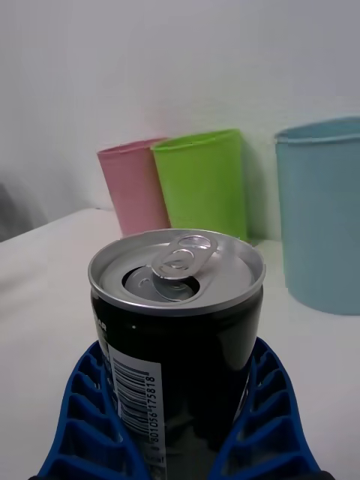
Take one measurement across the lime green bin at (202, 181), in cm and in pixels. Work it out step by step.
Actual size ≈ 14.0 cm
Opposite edges: (163, 189), (242, 184)
Apparent size = sqrt((242 - 163)^2 + (189 - 184)^2) = 79 px
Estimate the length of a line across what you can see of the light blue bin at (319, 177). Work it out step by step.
Actual size ≈ 25.8 cm
Opposite edges: (318, 123), (318, 309)
Apparent size = 309 - 123 = 186 px
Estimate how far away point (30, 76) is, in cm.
95.9
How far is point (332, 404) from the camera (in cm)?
27.4
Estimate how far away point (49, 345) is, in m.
0.43
